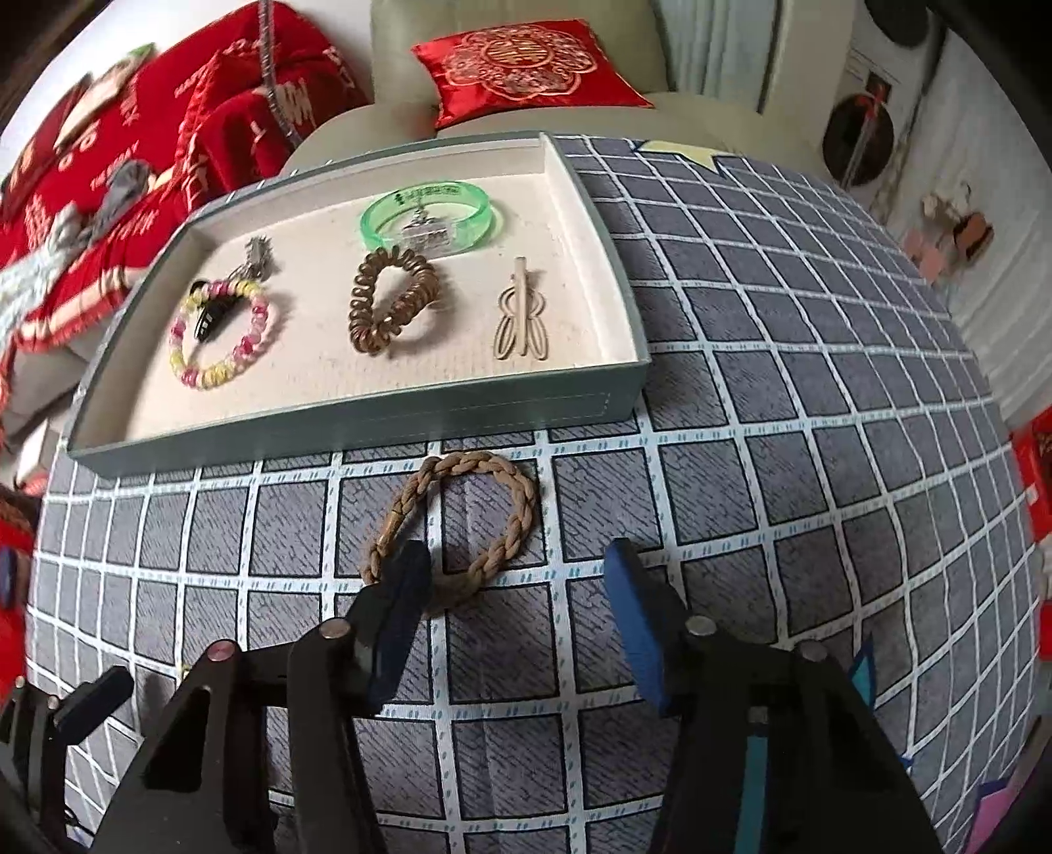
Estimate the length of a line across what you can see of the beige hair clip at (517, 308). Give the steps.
Actual size ≈ 1.9 cm
Opposite edges: (500, 308), (544, 308)
Apparent size = 544 − 500 = 44 px
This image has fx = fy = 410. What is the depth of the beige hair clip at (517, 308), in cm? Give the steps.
Depth = focal length × actual size ÷ apparent size = 410 × 1.9 ÷ 44 = 17.7 cm
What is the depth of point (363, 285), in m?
0.163
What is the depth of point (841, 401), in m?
0.150
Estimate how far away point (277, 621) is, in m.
0.118
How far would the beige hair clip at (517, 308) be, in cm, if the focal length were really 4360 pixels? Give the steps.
Depth = focal length × actual size ÷ apparent size = 4360 × 1.9 ÷ 44 = 188.3 cm
